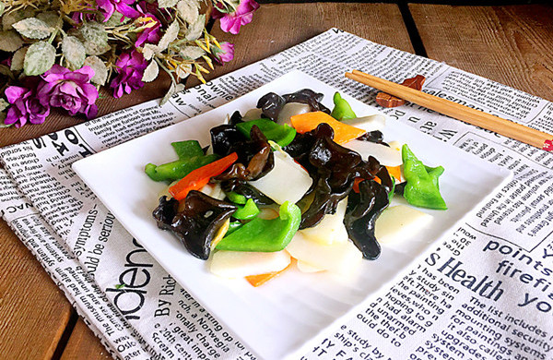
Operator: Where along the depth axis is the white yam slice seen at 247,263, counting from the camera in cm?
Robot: 50.3 centimetres
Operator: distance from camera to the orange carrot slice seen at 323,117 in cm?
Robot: 59.4 centimetres
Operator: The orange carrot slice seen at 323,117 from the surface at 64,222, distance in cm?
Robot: 19.2 centimetres
